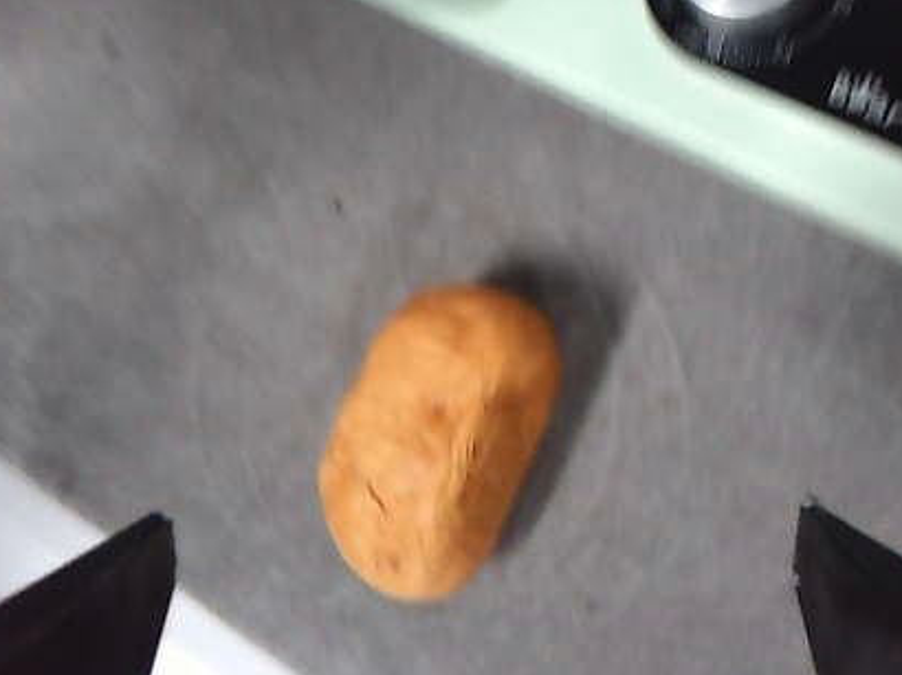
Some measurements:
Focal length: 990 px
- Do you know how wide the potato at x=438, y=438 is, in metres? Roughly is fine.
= 0.06
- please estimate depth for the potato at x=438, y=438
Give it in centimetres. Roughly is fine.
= 26
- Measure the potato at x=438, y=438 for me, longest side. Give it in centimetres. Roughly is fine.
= 9
